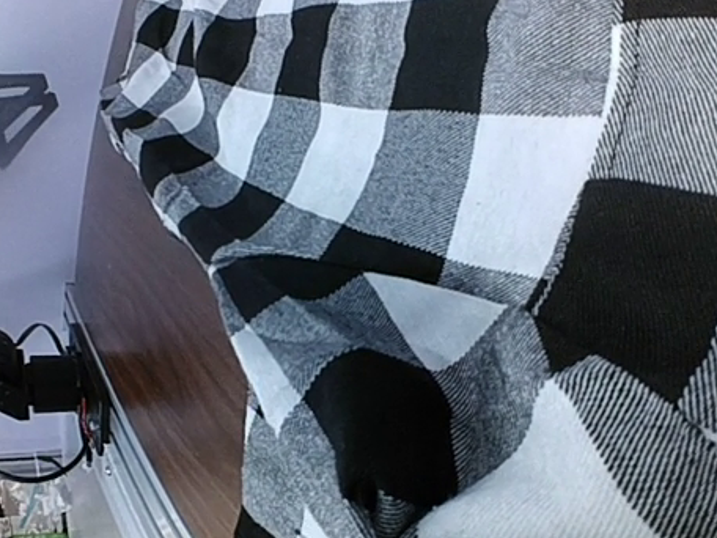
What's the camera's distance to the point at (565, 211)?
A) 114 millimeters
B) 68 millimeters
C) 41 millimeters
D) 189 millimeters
A
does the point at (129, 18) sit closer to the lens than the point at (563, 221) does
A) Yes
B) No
B
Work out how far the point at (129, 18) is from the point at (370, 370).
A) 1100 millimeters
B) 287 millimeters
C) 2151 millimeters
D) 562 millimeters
D
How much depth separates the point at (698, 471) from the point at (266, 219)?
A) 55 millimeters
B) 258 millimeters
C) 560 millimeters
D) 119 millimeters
D
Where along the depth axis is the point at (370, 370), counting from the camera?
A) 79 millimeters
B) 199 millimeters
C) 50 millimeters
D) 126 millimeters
D
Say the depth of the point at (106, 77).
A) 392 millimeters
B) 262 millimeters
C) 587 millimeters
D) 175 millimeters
C
